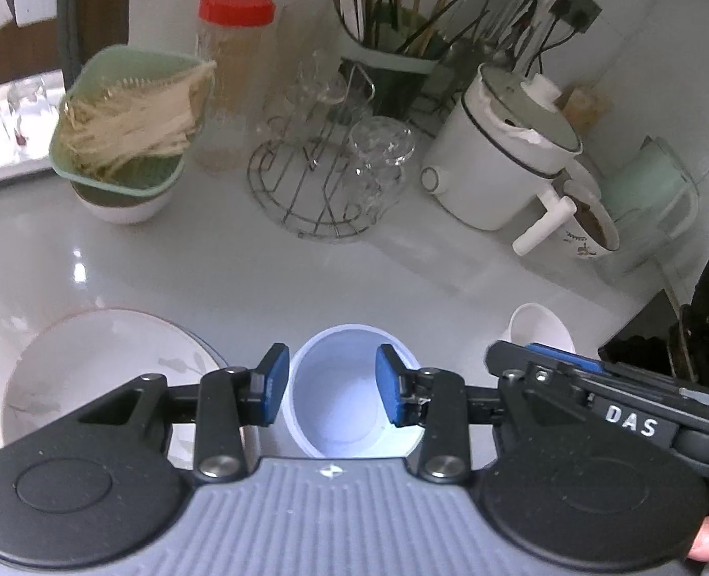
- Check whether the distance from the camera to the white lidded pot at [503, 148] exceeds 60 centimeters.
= No.
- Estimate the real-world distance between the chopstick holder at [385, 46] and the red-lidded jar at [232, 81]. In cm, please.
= 21.0
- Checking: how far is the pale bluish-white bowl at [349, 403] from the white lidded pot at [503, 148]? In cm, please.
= 33.1
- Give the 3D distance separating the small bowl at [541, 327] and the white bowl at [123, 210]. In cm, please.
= 47.4
